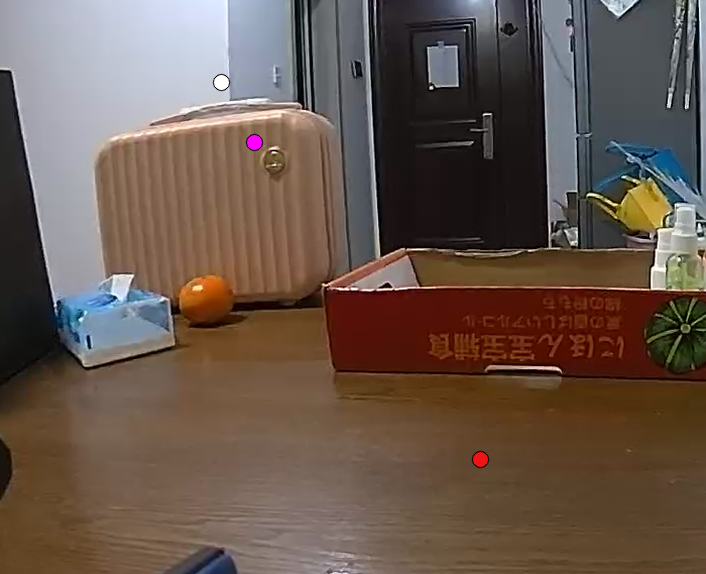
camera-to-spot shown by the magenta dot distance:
89 centimeters
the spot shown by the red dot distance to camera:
43 centimeters
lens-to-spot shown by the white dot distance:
315 centimeters
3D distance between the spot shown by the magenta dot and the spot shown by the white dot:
241 centimeters
